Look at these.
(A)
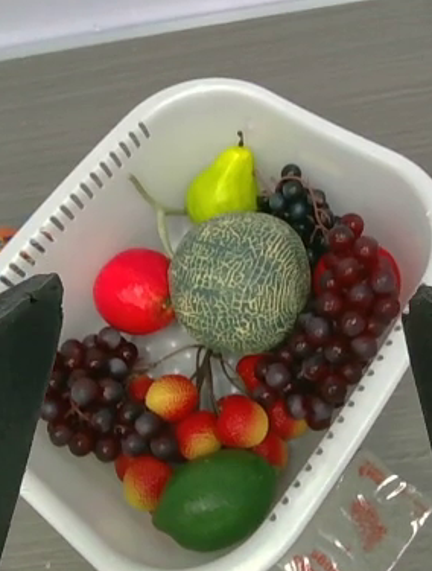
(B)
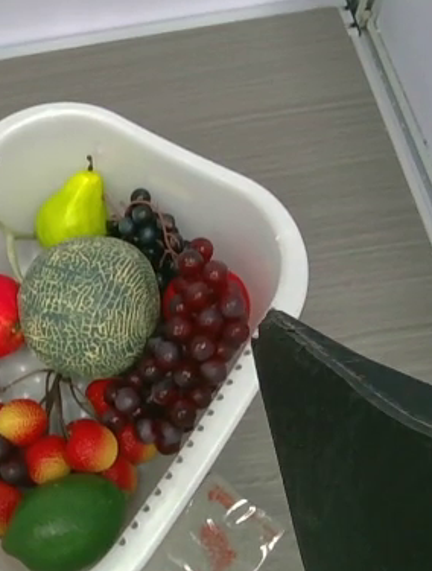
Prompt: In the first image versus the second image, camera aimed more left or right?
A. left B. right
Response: A. left

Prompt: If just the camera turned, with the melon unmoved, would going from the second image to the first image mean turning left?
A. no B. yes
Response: B. yes

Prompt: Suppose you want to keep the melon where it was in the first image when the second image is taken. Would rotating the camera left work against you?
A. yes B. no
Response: B. no

